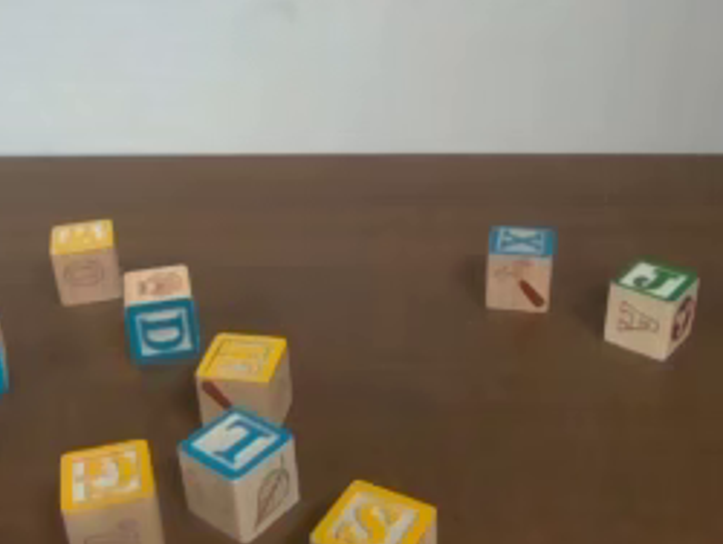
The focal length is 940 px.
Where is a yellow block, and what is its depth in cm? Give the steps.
Location: (377, 525)
Edge pixels: (331, 510), (418, 542)
Span in pixels = sqrt((418 - 331)^2 + (542 - 510)^2) = 93 px
Physical span: about 3.0 cm
Depth = focal length * physical span / span in pixels = 940 * 3.0 / 93 = 30.3 cm
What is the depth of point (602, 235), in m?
0.54
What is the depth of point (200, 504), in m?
0.35
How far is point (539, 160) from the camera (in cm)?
64.2
